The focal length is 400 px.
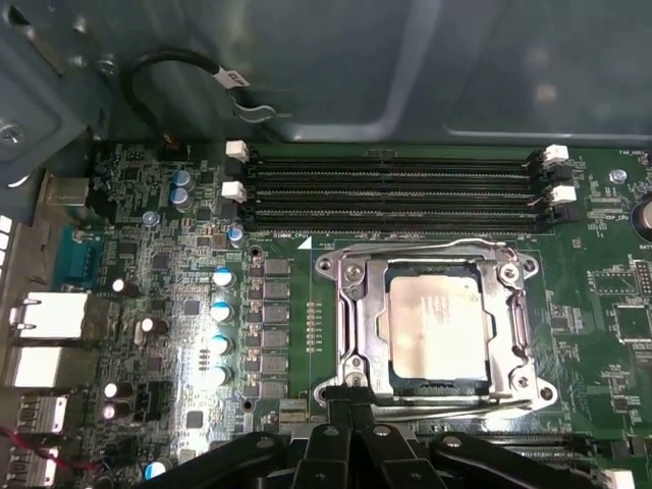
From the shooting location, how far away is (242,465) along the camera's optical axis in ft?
0.32

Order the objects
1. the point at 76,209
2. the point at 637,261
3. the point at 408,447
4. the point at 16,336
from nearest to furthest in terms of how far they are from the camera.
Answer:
the point at 408,447, the point at 16,336, the point at 76,209, the point at 637,261

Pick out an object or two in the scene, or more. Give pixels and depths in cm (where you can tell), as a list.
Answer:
- wire lever (409, 248)
- cpu (437, 328): 17.2 cm

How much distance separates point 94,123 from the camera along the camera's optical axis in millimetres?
155

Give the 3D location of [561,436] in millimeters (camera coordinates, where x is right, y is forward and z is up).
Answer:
(99, 167, -78)

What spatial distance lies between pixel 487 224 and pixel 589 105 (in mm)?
68

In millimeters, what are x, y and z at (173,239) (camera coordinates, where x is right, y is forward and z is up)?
(-72, 189, 5)

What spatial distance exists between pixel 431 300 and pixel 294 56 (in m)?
0.11

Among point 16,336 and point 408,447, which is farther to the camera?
point 16,336

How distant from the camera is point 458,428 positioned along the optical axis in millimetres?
167

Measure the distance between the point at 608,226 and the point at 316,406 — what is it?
0.539ft

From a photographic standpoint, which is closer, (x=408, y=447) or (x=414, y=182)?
(x=408, y=447)

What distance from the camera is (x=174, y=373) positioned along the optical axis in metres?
0.17

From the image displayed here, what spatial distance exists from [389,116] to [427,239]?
0.06 metres

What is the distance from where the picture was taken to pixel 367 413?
0.436 ft

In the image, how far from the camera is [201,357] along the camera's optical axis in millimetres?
175

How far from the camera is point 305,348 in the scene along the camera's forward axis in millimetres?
176

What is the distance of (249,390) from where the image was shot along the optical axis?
0.17 metres
